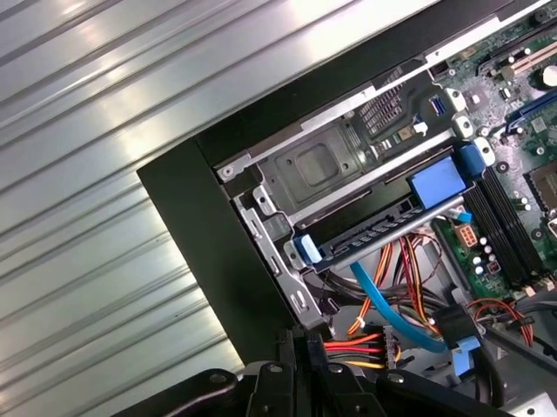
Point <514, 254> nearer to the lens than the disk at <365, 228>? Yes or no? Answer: no
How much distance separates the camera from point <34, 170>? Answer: 35.6 cm
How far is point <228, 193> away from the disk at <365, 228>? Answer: 8.2 cm
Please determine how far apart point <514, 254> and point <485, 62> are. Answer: 18.8 cm
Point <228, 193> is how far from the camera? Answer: 18.4 cm
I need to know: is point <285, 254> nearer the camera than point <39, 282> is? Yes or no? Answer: yes
